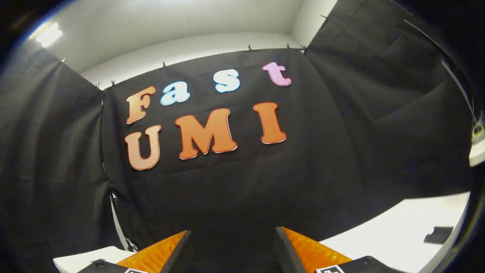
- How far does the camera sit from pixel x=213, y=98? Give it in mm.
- 1251 mm
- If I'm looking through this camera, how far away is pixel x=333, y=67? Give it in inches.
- 46.5 in
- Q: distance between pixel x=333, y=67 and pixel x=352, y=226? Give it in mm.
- 1436 mm
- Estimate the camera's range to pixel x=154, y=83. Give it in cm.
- 135.5 cm
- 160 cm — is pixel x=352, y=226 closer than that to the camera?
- yep
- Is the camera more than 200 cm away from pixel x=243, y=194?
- nope
